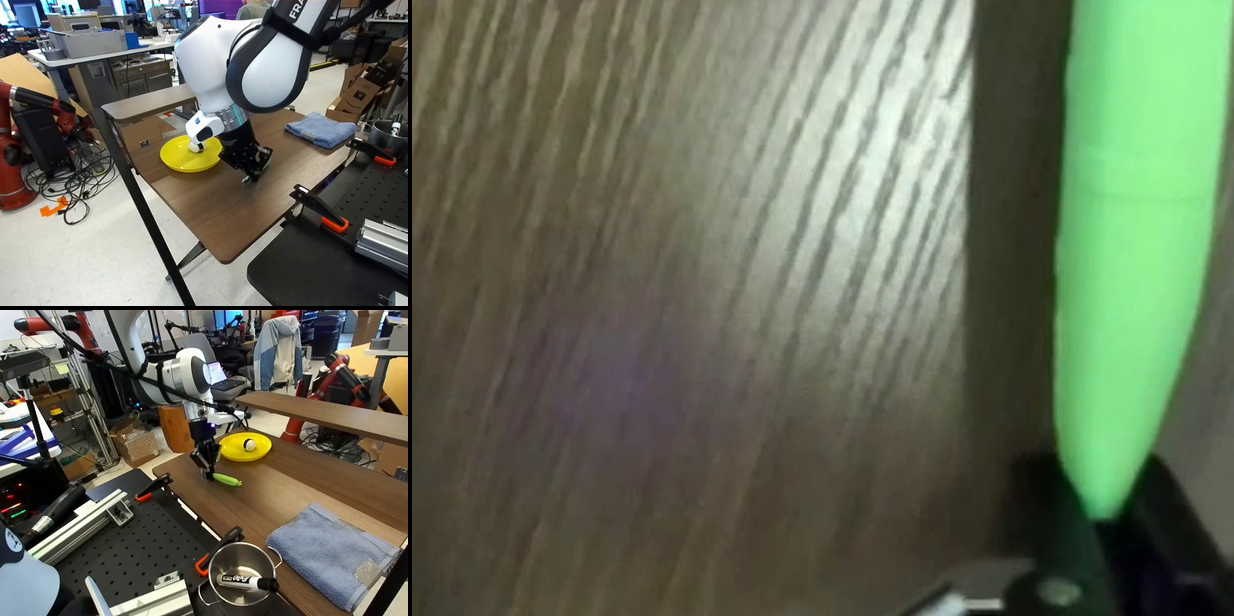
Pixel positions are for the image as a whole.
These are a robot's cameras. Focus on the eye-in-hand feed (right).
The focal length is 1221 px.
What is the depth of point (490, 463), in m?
0.154
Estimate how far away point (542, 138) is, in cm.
15.2
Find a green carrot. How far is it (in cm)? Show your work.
Pixel: (1148, 115)
Opposite edges: (1064, 154), (1220, 166)
Size in pixels = sqrt((1220 - 1064)^2 + (166 - 154)^2) = 156 px
Real size: about 1.9 cm
Distance from the camera = focal length * real size / size in pixels = 1221 * 1.9 / 156 = 14.9 cm
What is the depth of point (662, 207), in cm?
15.7
